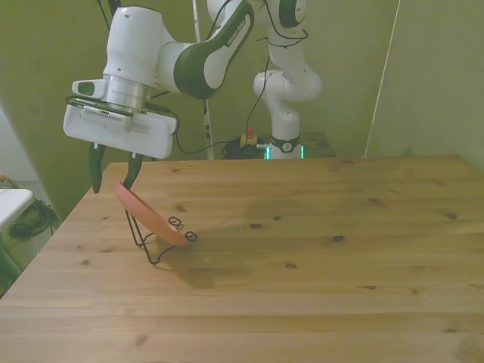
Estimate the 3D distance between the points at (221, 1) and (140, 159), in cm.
37.1
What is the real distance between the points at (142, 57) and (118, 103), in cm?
9.1
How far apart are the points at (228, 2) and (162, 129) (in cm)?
30.2
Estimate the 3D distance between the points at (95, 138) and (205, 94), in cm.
22.0
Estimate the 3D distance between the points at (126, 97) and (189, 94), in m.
0.110
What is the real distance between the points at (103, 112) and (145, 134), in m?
0.086
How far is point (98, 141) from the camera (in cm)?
55.5
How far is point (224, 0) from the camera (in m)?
0.606
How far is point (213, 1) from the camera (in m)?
0.632
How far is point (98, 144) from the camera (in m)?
0.552
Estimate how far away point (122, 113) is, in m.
0.522
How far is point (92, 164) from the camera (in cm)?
56.0
